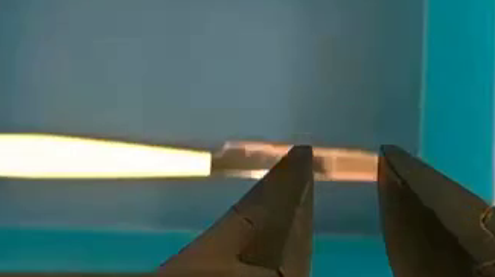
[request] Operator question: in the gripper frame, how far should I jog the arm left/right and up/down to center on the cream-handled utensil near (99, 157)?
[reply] Left: 11.8 cm, down: 6.9 cm.
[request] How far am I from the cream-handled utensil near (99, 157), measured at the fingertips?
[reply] 18.8 cm.
